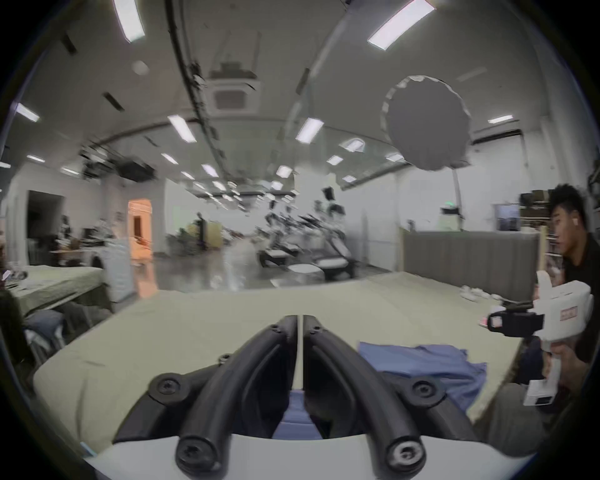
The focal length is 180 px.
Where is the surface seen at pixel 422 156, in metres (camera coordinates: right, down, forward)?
(1.076, -0.744, 1.197)

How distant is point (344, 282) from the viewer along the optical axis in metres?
1.221

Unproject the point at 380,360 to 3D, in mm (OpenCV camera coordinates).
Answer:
(229, 343, 399)

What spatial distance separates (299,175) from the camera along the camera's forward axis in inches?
250.94

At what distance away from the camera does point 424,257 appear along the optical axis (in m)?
1.120

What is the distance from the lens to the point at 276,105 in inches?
193.74

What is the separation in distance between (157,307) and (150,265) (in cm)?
508.4

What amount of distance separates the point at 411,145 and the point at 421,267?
1056 millimetres

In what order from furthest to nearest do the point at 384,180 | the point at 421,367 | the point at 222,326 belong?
the point at 384,180, the point at 222,326, the point at 421,367

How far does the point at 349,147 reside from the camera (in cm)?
788.3

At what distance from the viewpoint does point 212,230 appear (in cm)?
722.0

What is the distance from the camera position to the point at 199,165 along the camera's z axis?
7.064 m

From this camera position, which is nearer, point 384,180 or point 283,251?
point 384,180

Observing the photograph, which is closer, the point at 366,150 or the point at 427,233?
the point at 427,233

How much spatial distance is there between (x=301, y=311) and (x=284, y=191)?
26.996ft

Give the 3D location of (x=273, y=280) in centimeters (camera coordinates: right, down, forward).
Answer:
(-45.6, 69.4, 300.7)

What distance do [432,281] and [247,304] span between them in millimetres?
1210

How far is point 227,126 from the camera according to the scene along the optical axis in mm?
5811

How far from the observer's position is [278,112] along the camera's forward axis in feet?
17.525

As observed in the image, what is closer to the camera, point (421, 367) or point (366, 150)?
point (421, 367)

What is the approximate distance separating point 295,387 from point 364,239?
12.334ft

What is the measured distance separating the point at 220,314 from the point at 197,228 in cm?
697.2

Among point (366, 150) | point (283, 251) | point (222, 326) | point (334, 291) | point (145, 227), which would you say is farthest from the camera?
point (366, 150)
